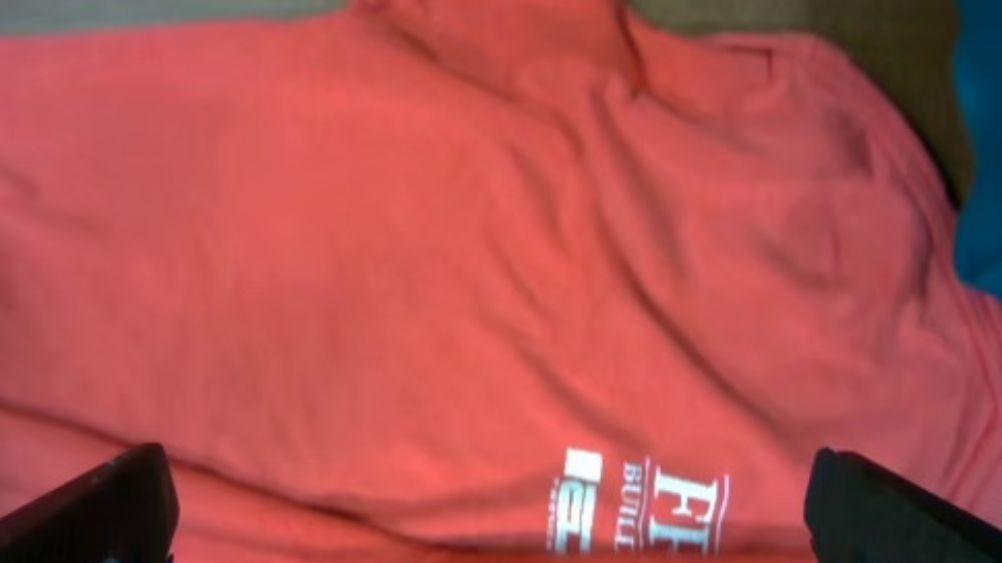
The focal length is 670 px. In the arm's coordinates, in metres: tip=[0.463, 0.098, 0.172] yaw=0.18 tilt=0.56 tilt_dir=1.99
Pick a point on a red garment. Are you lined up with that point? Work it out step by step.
Red garment: pixel (462, 249)
Going straight down, the gripper lands at: (572, 371)
Gap right in the picture ≈ -0.046 m
Gap up in the picture ≈ 0.050 m
Picture right, in the arm's axes = (cos(yaw), sin(yaw)) = (cos(0.18), sin(0.18)) = (0.984, 0.179)
Picture up, in the arm's axes = (-sin(yaw), cos(yaw)) = (-0.179, 0.984)
Move = gap right × picture right + gap up × picture up = -0.046 × (0.984, 0.179) + 0.050 × (-0.179, 0.984) = (-0.054, 0.041) m
Goal = tip + move = (0.463, 0.098) + (-0.054, 0.041) = (0.409, 0.139) m
Length of the move = √((-0.054)² + 0.041²) = 0.068 m
Lined up (within 0.02 m)? 0.068 ≥ 0.02, so no
